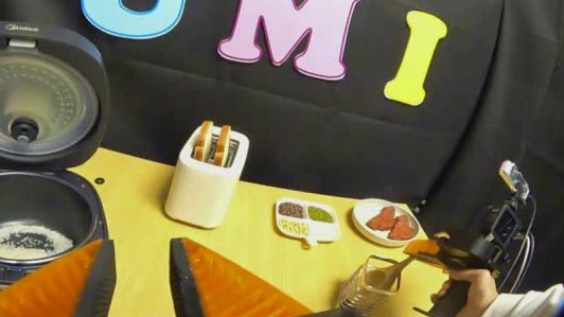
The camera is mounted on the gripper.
distance from camera to the spot at 319,240 (cm) = 74
measured depth of the spot at 369,138 (cm) = 103
real distance the spot at 41,90 to the spot at 331,267 (cm) = 64
